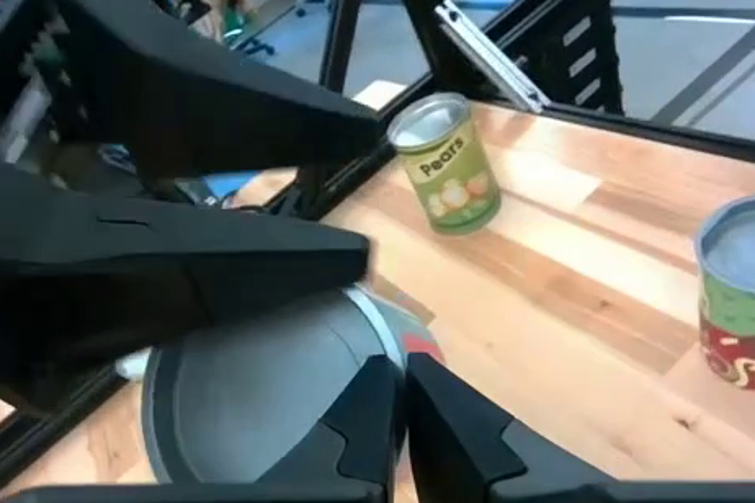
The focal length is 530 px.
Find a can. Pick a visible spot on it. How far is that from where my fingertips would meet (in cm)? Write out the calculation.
Where the fingertips would meet: at (399, 378), depth ≈ 11.0 cm
Can: at (433, 136), depth ≈ 40.5 cm
Ahead = object depth − fingertip depth = 40.5 − 11.0 = 29.5 cm
Right of the fingertips ≈ 5.4 cm
Down from the fingertips ≈ -13.4 cm
Distance = √(ahead² + right² + down²) = √(29.5² + 5.4² + (-13.4)²) = 32.8 cm
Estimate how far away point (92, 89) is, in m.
0.128
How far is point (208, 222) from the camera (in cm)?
9.9
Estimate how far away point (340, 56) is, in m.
0.530
